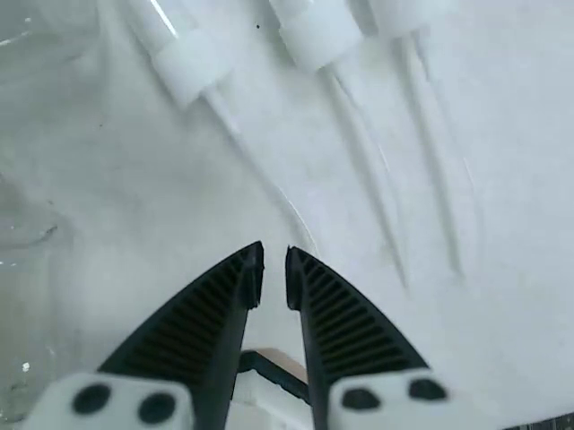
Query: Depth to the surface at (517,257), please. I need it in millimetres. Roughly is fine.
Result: Approximately 182 mm.
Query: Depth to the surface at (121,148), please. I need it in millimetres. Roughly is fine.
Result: Approximately 166 mm.
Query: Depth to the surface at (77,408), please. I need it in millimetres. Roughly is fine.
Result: Approximately 71 mm.
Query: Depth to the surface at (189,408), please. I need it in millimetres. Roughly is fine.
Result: Approximately 74 mm.
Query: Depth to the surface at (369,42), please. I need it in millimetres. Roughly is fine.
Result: Approximately 148 mm.
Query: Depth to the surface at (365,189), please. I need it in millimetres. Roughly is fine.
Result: Approximately 171 mm.
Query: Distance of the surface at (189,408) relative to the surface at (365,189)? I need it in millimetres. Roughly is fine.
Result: Looks like 118 mm.
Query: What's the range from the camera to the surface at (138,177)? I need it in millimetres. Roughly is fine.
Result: Depth: 171 mm.
